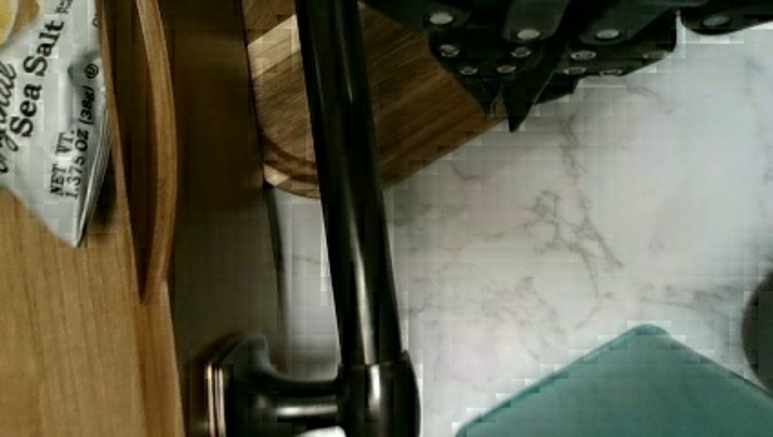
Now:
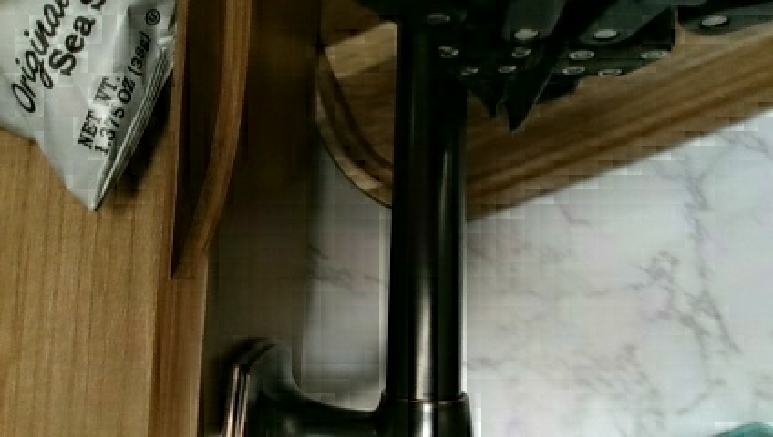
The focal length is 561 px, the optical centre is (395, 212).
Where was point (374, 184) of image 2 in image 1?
[282, 177]
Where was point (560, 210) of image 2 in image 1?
[453, 169]
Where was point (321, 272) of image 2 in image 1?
[257, 258]
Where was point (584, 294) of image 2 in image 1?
[482, 239]
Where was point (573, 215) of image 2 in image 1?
[464, 173]
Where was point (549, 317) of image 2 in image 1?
[456, 264]
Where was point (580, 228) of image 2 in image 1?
[471, 182]
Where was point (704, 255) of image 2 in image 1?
[581, 188]
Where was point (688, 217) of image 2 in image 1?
[563, 156]
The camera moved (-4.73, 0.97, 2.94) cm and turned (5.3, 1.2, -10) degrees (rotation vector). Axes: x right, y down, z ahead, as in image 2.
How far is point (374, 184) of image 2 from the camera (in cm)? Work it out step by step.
In image 1: (282, 177)
Lens distortion: small
Corrected for the turn = (282, 177) rotated by (-5.3, -1.2, 10) degrees = (273, 209)
Disparity in x = 273 - 374 = -101 px
Pixels from centre = 273 - 395 = -122 px
Depth = (focal length * move right - pixels from centre * move ahead) / disparity = (561 * (-4.73) - (-122) * 2.94) / (-101) = (-2653.53 - (-358.68)) / (-101) = -2294.85 / (-101) = 22.7 cm
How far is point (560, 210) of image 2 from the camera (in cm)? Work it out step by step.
In image 1: (453, 169)
Lens distortion: small
Corrected for the turn = (453, 169) rotated by (-5.3, -1.2, 10) degrees = (443, 230)
Disparity in x = 443 - 560 = -117 px
Pixels from centre = 443 - 395 = 48 px
Depth = (focal length * move right - pixels from centre * move ahead) / disparity = (561 * (-4.73) - 48 * 2.94) / (-117) = (-2653.53 - 141.12) / (-117) = -2794.65 / (-117) = 23.9 cm
